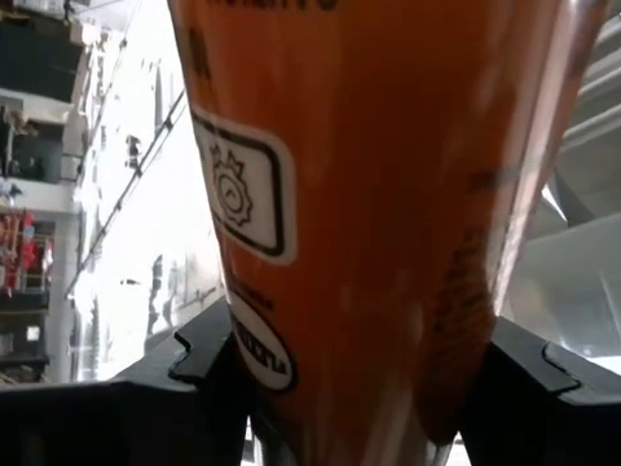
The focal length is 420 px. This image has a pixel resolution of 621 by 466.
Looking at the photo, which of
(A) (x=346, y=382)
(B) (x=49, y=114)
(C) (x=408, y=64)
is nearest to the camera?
(C) (x=408, y=64)

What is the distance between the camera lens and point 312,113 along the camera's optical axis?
0.145 ft

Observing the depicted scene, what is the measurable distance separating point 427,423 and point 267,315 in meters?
0.04

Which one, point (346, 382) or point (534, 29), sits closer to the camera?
point (534, 29)

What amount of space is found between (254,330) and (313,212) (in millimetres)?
24

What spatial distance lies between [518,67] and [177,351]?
0.06 meters

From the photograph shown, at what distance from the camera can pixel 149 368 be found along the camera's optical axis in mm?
65

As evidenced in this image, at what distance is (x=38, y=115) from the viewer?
4.62m

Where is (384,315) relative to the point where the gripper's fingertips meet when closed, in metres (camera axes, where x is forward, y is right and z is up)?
(-0.054, -0.003, 0.009)

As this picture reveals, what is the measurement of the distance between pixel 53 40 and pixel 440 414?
5600mm

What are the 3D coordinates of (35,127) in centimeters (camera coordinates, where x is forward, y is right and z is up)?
(461.8, -299.9, 115.0)

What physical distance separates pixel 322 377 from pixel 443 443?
0.116ft

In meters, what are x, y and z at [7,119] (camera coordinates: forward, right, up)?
(4.461, -3.195, 1.192)

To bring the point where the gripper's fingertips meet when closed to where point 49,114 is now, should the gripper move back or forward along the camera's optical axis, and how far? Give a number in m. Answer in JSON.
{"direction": "forward", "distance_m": 4.559}

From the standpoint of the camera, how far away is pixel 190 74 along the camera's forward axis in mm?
50

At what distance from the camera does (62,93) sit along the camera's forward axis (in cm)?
465.1

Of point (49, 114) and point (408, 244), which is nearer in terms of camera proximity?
point (408, 244)

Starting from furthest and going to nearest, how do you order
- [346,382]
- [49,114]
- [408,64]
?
[49,114] → [346,382] → [408,64]

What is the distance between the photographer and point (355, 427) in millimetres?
67

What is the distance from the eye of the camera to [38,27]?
440.1 cm

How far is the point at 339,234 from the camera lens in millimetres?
50

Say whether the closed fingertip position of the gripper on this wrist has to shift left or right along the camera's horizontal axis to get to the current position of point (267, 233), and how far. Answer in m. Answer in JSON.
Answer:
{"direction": "left", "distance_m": 0.018}

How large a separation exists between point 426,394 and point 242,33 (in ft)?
0.19

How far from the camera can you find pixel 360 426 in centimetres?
6.6

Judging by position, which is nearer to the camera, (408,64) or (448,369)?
(408,64)

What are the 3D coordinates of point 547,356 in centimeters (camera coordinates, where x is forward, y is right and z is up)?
(6.8, 3.9, -2.0)

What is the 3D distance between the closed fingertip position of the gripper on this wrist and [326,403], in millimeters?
46
